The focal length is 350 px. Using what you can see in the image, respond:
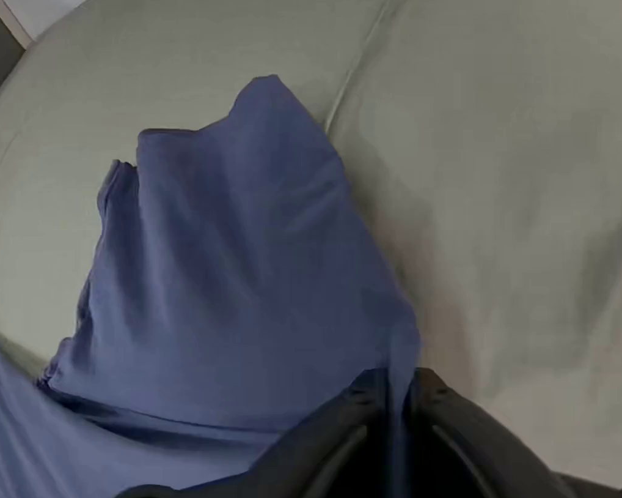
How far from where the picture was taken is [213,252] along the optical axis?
6.72 inches

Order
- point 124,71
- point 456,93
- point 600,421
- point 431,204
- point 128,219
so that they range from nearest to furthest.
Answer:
1. point 600,421
2. point 431,204
3. point 456,93
4. point 128,219
5. point 124,71

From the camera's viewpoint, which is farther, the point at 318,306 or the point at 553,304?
the point at 318,306

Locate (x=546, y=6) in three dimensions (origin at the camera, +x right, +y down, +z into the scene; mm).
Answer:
(168, -188, 177)

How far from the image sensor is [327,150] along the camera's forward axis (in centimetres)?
16.9

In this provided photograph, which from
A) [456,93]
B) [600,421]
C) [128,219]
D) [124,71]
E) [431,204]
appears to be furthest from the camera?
[124,71]

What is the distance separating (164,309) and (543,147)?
0.674 feet

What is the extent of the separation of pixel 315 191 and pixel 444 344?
91 mm

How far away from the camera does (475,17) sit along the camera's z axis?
188 mm

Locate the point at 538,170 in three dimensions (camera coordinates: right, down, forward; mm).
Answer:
(104, -36, 133)

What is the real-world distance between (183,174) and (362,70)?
4.76 inches

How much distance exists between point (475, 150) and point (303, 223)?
0.09 m

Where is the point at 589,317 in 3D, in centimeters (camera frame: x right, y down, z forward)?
(10.7, 2.9, 10.4)

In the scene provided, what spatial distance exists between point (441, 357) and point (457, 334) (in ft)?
0.04

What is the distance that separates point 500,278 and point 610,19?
0.807 feet

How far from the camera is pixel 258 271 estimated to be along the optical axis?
163 mm

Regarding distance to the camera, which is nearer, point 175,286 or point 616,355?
point 616,355

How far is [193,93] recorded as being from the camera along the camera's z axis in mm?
233

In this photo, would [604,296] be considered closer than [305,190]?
Yes

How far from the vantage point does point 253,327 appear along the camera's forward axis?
0.16 metres

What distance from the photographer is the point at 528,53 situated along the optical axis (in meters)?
0.16

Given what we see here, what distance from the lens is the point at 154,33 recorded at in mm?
319

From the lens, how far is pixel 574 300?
0.355 feet
